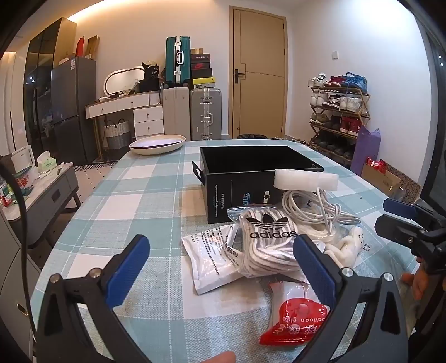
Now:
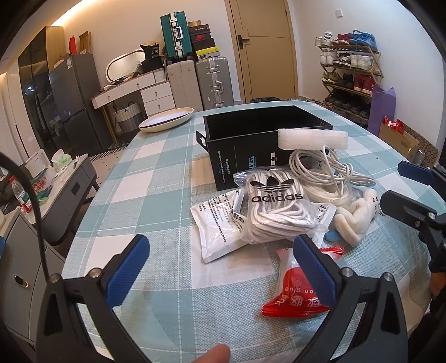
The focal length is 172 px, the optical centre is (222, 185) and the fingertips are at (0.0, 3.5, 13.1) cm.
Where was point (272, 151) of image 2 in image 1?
[266, 190]
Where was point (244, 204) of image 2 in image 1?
[236, 239]
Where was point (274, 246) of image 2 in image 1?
[266, 280]
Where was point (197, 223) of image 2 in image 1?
[189, 254]
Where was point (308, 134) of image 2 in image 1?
[304, 175]
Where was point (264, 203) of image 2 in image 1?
[261, 239]
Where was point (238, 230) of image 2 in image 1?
[231, 264]
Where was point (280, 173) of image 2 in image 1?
[274, 211]
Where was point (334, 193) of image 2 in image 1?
[323, 231]
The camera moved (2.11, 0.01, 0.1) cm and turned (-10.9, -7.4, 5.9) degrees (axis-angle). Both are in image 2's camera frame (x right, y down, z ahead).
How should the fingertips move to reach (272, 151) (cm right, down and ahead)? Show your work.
In image 1: (266, 190)
Lens distortion: small
Corrected for the turn = (266, 190) rotated by (10.9, 7.4, -5.9) degrees = (290, 150)
Parallax in x = 290 − 272 = 18 px
Pixels from centre = 290 − 222 = 68 px
Depth = (focal length × move right − pixels from centre × move ahead) ÷ parallax = (172 × 2.11 − 68 × 0.1) ÷ 18 = (362.92 − 6.8) ÷ 18 = 356.12 ÷ 18 = 19.8 cm
Right of the camera ≈ 6.1 cm
Down from the camera ≈ -4.1 cm
From the fingertips = (right, down, depth) − fingertips = (6.1, -4.1, 19.8) − (0.0, 3.5, 13.1) = (6.1, -7.6, 6.7) cm
If I closed now, would that point be between the fingertips? no
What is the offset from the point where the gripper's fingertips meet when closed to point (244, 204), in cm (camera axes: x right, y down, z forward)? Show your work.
In image 1: (236, 239)
Lens distortion: small
Corrected for the turn = (236, 239) rotated by (10.9, 7.4, -5.9) degrees = (262, 203)
Parallax in x = 262 − 244 = 18 px
Pixels from centre = 262 − 222 = 40 px
Depth = (focal length × move right − pixels from centre × move ahead) ÷ parallax = (172 × 2.11 − 40 × 0.1) ÷ 18 = (362.92 − 4) ÷ 18 = 358.92 ÷ 18 = 19.9 cm
Right of the camera = (x − centre x) × depth ÷ focal length = (244 − 222) × 19.9 ÷ 172 = 2.5 cm
Down from the camera = (y − centre y) × depth ÷ focal length = (204 − 185) × 19.9 ÷ 172 = 2.2 cm
From the fingertips = (right, down, depth) − fingertips = (2.5, 2.2, 19.9) − (0.0, 3.5, 13.1) = (2.5, -1.3, 6.8) cm
If I closed now, would that point be between the fingertips? no
